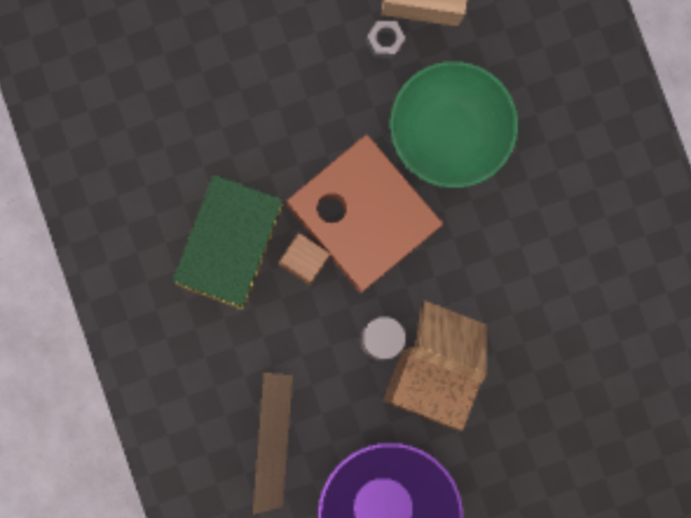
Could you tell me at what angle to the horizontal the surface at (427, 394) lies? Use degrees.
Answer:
0 deg
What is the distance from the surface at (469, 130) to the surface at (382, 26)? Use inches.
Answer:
5.2 inches
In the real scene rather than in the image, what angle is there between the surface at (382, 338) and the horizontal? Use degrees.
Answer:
1 deg
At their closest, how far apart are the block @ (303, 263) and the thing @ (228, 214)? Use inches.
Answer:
0.7 inches
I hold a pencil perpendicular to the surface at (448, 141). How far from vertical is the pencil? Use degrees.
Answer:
0 deg
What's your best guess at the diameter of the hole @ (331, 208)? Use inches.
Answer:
1.2 inches
